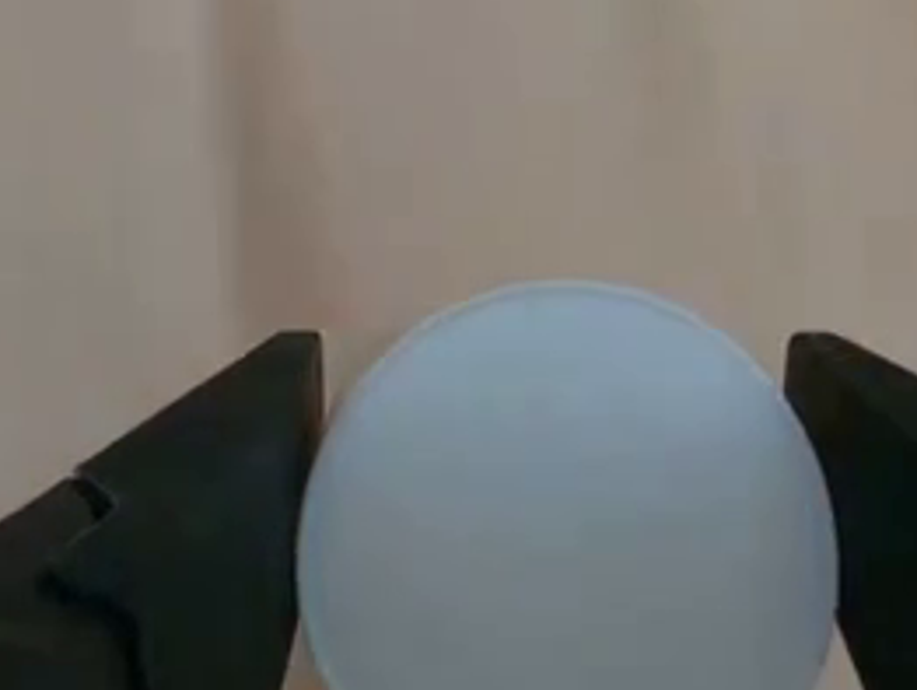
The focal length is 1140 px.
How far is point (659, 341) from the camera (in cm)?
9.2
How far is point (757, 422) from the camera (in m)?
0.090
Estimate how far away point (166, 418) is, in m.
0.085
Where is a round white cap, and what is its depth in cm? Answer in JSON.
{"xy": [568, 534], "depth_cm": 8.7}
